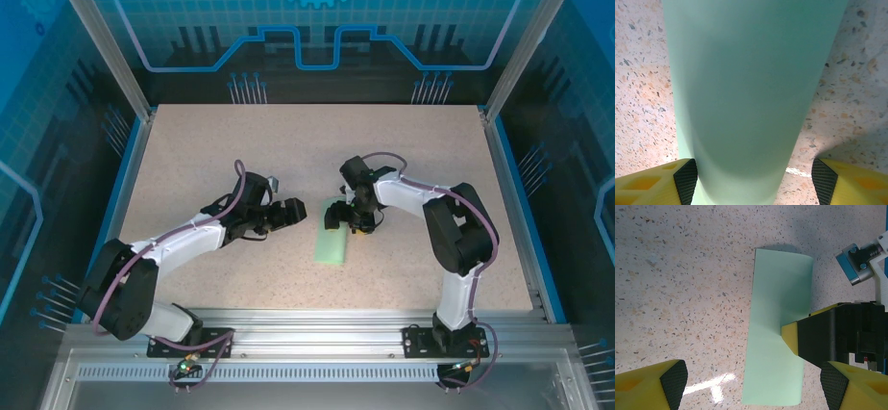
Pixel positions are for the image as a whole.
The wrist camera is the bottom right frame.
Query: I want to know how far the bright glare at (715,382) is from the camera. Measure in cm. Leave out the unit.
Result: 17.8
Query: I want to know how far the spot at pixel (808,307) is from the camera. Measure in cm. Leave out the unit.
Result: 26.6
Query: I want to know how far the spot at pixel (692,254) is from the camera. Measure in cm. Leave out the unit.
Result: 15.9
